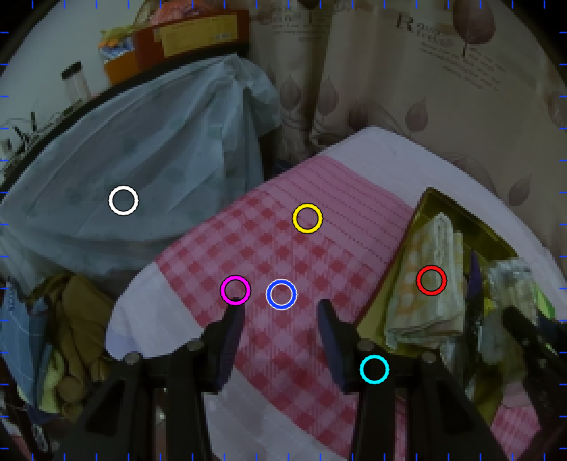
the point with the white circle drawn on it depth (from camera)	48.9 cm.
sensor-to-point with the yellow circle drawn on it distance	25.3 cm.
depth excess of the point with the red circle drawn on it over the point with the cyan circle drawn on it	7.8 cm.
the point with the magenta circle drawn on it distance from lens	20.3 cm.
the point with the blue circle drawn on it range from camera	20.0 cm.
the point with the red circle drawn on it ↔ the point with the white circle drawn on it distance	67.7 cm.
